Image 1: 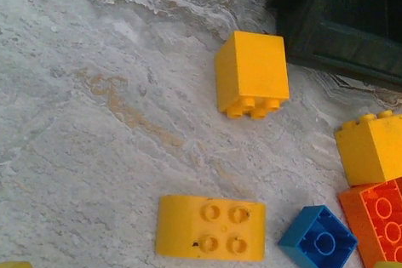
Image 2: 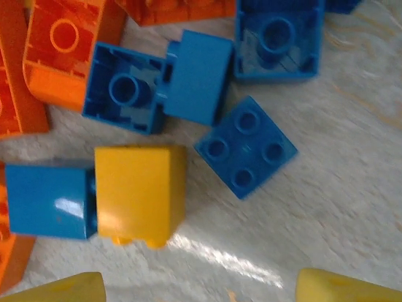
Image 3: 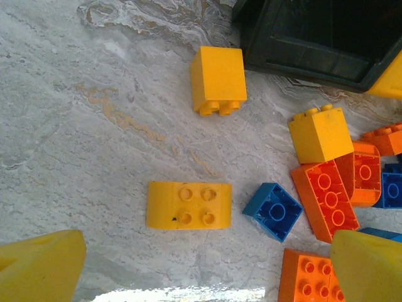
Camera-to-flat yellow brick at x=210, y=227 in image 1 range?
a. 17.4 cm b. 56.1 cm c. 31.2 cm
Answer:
a. 17.4 cm
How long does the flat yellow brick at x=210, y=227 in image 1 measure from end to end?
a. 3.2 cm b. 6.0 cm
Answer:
b. 6.0 cm
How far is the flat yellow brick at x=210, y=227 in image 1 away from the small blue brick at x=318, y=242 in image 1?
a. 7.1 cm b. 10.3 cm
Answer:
a. 7.1 cm
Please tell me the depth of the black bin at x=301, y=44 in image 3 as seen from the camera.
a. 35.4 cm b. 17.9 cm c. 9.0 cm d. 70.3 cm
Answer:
b. 17.9 cm
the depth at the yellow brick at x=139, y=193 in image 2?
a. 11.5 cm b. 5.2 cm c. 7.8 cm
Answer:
a. 11.5 cm
